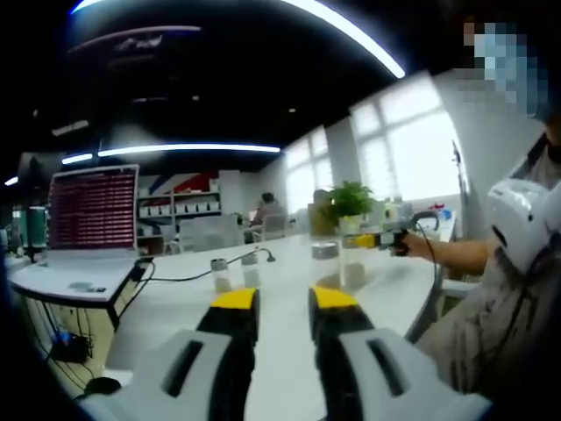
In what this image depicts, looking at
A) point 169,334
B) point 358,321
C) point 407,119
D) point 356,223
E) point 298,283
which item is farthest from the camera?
point 407,119

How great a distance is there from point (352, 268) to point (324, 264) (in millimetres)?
86

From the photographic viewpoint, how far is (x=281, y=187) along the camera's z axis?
498.0cm

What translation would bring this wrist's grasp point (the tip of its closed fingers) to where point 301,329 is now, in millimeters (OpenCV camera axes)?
(28, 148, 129)

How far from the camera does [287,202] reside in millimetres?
4784

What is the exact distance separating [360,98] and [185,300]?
344.0 centimetres

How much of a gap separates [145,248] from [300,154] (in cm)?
467.5

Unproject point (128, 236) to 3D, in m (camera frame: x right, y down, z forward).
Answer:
(-0.372, 0.067, 0.313)

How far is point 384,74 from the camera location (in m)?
2.067

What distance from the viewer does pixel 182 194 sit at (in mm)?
4525

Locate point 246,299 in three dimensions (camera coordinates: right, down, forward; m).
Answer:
(-0.022, 0.052, 0.095)

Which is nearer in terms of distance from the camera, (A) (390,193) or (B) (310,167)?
(A) (390,193)

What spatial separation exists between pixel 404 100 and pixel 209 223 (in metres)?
3.023

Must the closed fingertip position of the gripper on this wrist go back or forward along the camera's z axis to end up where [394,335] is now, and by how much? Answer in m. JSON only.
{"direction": "back", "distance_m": 0.076}

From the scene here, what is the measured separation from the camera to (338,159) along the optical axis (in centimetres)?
324.0

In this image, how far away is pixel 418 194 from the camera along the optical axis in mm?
2020

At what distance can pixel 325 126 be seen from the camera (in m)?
3.408

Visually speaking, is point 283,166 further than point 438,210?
Yes

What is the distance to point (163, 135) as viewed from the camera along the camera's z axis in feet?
9.447

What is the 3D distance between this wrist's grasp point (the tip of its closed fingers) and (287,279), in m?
0.417

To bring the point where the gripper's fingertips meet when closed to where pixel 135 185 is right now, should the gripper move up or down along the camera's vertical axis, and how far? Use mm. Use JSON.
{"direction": "up", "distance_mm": 109}

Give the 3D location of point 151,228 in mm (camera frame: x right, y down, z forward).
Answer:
(-3578, 541, 3925)

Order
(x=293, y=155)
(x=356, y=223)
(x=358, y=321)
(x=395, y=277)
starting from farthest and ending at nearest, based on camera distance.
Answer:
(x=293, y=155)
(x=356, y=223)
(x=395, y=277)
(x=358, y=321)

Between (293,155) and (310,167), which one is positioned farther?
(293,155)

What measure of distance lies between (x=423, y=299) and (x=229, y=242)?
1.583 metres

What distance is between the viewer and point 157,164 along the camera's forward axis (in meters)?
4.122

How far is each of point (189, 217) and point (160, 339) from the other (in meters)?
4.988
